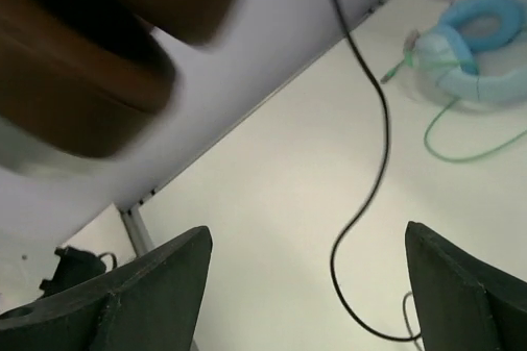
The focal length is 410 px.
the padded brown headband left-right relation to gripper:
left
